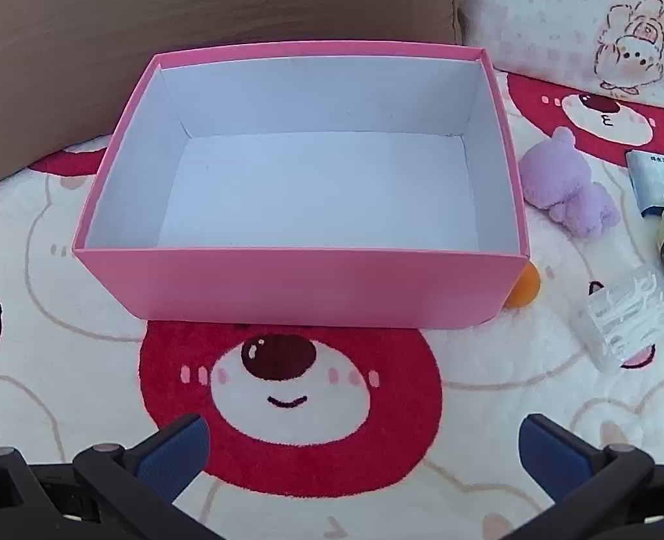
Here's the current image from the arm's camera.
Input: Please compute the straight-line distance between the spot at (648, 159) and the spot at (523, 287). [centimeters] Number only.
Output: 23.2
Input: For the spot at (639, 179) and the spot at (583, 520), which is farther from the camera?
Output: spot at (639, 179)
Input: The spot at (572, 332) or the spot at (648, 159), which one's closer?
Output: spot at (572, 332)
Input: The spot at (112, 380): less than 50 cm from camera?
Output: yes
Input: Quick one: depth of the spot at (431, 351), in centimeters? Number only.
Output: 34.7
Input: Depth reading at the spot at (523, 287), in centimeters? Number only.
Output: 34.5
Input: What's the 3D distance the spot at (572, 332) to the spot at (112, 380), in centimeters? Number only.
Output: 36.4
